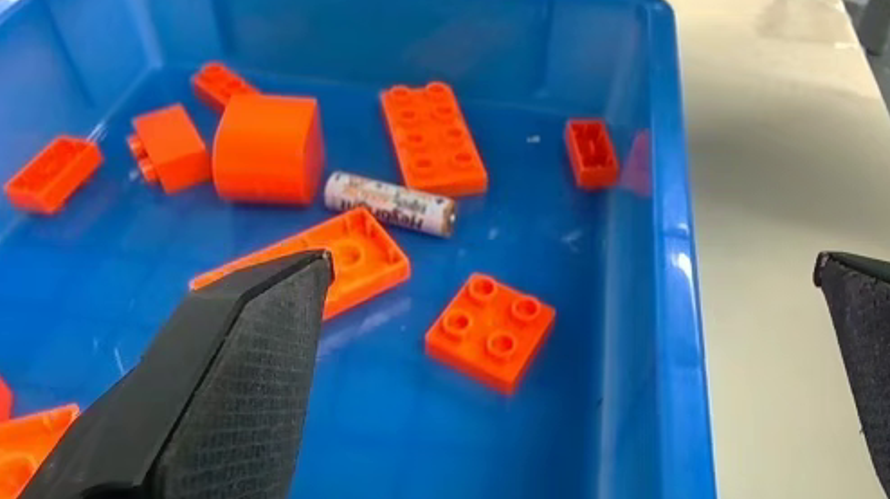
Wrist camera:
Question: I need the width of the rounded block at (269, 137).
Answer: 3.5cm

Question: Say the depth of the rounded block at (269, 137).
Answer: 23.3cm

